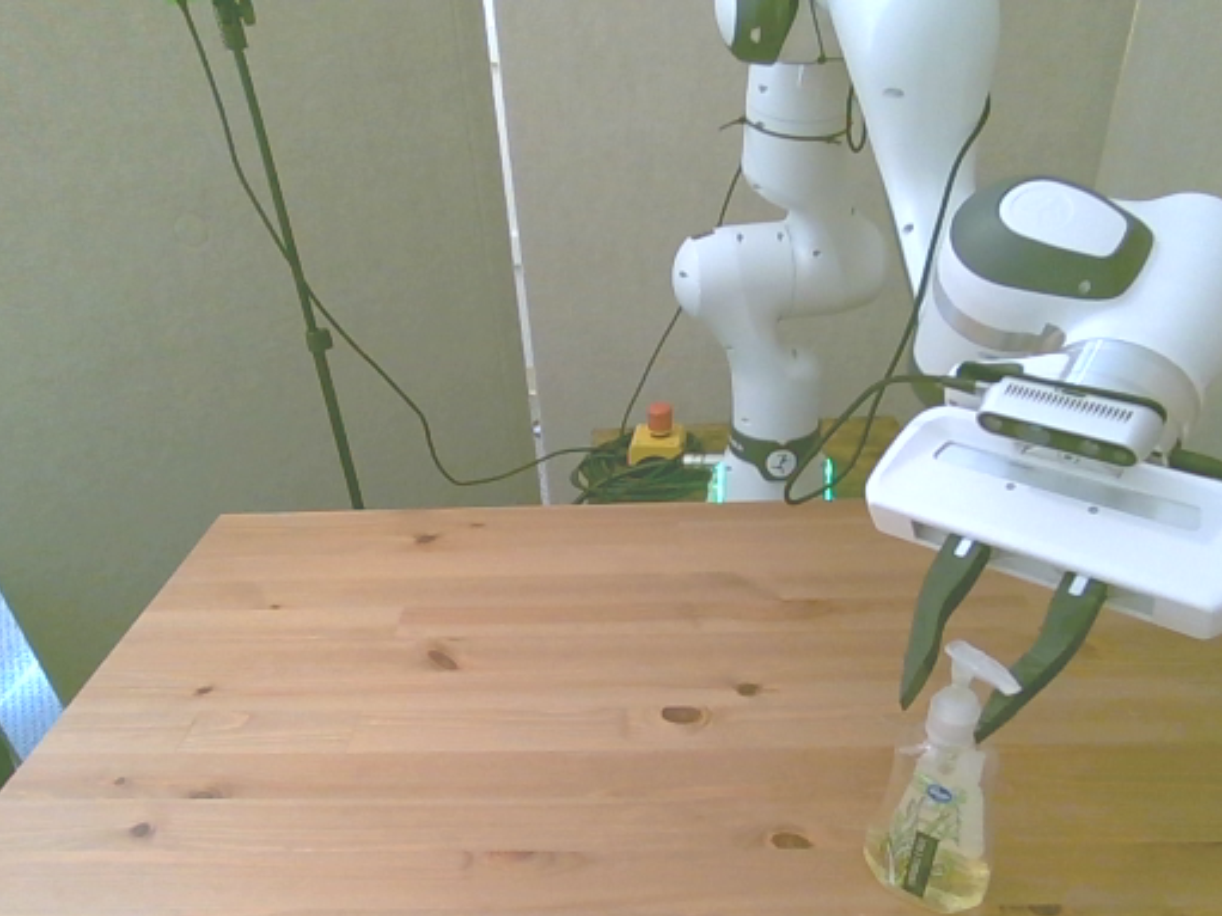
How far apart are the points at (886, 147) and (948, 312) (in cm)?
18.3
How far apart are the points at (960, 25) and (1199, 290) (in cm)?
25.5
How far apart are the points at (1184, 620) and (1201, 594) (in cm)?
2.2
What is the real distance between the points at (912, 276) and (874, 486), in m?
0.223
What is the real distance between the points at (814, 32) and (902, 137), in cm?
18.1
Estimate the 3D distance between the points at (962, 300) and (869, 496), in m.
0.129
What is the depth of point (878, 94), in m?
0.659
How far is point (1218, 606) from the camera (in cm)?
44.3
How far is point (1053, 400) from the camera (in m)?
0.508
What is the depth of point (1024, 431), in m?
0.529
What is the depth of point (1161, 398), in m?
0.492
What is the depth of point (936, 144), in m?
0.673
